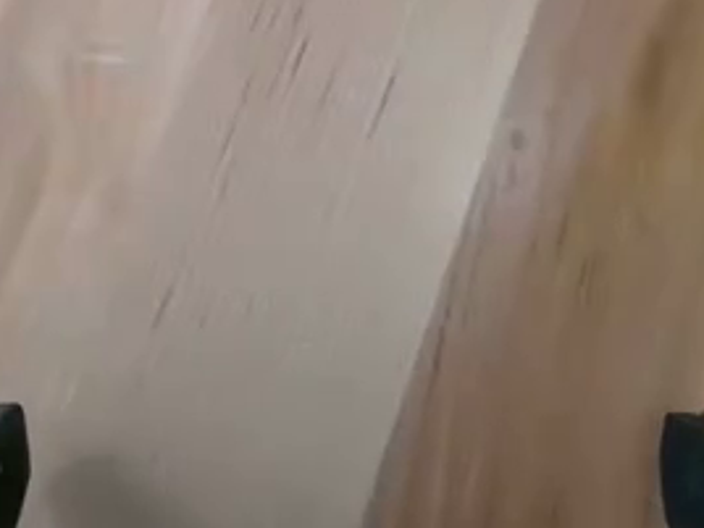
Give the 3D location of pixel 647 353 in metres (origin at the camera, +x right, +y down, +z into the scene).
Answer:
(0.039, 0.012, 0.117)

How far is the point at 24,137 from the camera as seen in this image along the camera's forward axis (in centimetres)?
11.9

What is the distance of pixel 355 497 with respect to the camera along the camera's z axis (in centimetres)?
11.2

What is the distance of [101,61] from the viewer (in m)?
0.121

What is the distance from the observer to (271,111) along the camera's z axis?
0.121 m

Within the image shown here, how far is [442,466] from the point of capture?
11.3 centimetres

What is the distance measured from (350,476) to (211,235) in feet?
0.125

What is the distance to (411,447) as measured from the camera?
4.47 inches

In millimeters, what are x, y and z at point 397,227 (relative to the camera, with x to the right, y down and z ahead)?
(6, -5, 119)

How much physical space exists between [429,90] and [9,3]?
0.063m

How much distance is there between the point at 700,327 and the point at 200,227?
0.069m

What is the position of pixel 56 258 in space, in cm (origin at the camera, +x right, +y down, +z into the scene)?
(-4.1, -0.1, 11.6)

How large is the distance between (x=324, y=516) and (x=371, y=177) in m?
0.047

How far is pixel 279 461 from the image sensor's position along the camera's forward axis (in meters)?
0.112

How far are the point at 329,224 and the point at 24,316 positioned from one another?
44 millimetres

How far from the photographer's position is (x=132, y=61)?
12.2cm

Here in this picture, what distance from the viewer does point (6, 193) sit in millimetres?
117
